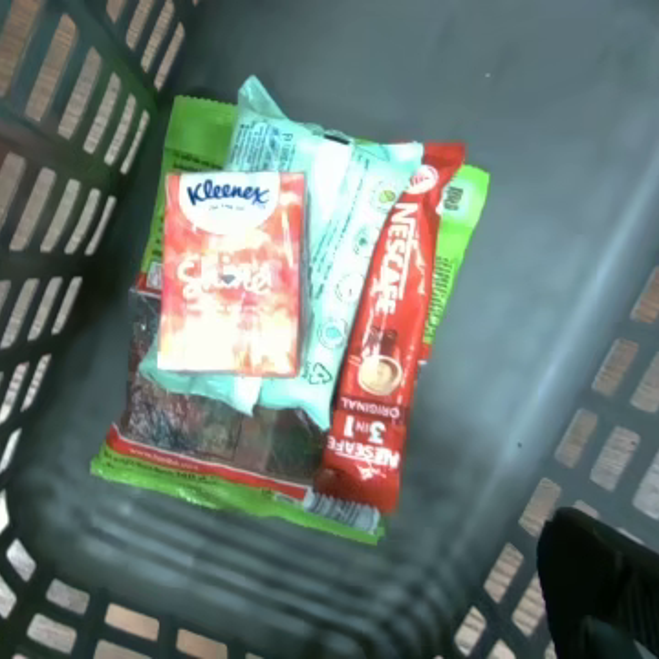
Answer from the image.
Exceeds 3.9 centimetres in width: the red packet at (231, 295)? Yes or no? Yes
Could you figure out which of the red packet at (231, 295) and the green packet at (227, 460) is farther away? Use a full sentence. Out of the red packet at (231, 295) and the green packet at (227, 460), the one further from the camera is the green packet.
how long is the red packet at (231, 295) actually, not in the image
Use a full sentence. The longest measurement of the red packet at (231, 295) is around 7.2 centimetres.
